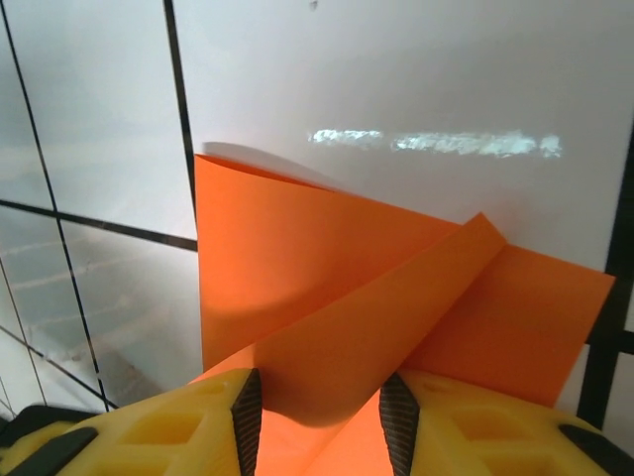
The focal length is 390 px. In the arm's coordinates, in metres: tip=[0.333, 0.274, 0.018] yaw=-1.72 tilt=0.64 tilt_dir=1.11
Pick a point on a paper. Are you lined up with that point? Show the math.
Paper: at (297, 267)
Where the gripper would land if it went straight down: (325, 386)
Offset right in the image: about -0.009 m
Offset up in the image: about 0.028 m
Image right, in the arm's axes = (cos(yaw), sin(yaw)) = (cos(-1.72), sin(-1.72)) = (-0.149, -0.989)
Image up, in the arm's axes = (-sin(yaw), cos(yaw)) = (0.989, -0.149)
Move = offset right * image right + offset up * image up = -0.009 * (-0.149, -0.989) + 0.028 * (0.989, -0.149) = (0.029, 0.005) m
New position = tip + move = (0.333, 0.274) + (0.029, 0.005) = (0.362, 0.279) m
Length of the move = sqrt(0.029^2 + 0.005^2) = 0.029 m
Lined up (within 0.02 m)? 0.029 >= 0.02, so no
